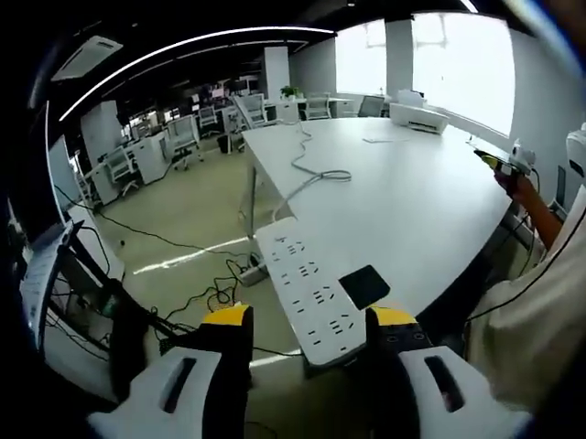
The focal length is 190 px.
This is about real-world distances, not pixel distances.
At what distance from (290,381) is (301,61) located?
6728 millimetres

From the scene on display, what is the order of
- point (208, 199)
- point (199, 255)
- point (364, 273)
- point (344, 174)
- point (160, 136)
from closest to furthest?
1. point (364, 273)
2. point (344, 174)
3. point (199, 255)
4. point (208, 199)
5. point (160, 136)

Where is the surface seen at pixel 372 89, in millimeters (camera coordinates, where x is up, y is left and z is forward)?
(2603, -1318, 3031)

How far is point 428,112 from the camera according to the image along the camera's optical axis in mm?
967

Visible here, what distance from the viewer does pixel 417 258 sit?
25.0 cm

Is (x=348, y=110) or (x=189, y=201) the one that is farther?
(x=348, y=110)

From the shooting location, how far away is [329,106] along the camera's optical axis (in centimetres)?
315.5

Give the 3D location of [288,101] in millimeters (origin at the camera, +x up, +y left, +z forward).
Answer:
(2188, 316, 3063)

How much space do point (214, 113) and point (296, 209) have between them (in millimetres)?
5186

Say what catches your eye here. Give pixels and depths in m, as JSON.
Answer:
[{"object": "big white table", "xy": [412, 210], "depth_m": 0.342}, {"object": "white power strip", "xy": [307, 293], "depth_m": 0.210}]

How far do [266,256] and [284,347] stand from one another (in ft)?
2.492

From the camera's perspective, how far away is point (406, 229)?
30.2 centimetres

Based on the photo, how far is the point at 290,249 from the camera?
0.870 feet

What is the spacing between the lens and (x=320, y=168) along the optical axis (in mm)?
504

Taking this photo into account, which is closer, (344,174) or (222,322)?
(222,322)

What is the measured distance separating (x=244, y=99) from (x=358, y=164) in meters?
2.869

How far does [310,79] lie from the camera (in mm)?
4461

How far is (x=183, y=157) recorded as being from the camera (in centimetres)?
294.0
